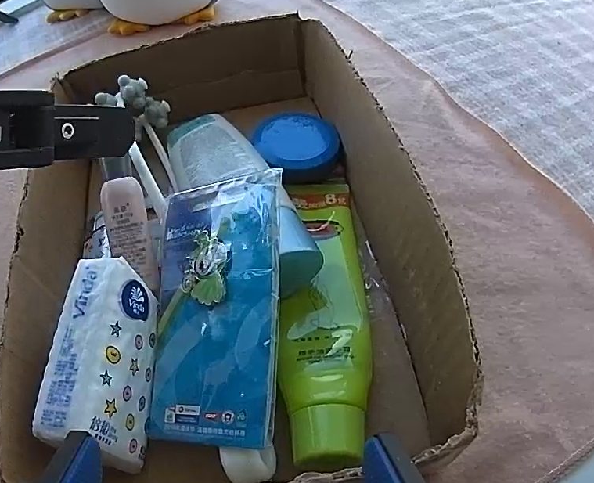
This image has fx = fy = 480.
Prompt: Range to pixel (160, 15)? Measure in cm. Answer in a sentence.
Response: That's 40.2 cm.

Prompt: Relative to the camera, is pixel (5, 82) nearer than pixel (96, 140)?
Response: no

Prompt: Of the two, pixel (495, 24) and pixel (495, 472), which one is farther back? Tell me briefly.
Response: Probably pixel (495, 24).

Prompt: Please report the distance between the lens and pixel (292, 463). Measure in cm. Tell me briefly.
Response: Roughly 18.0 cm from the viewpoint.

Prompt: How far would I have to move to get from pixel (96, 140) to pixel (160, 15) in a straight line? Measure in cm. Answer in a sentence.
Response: The distance is about 31.2 cm.

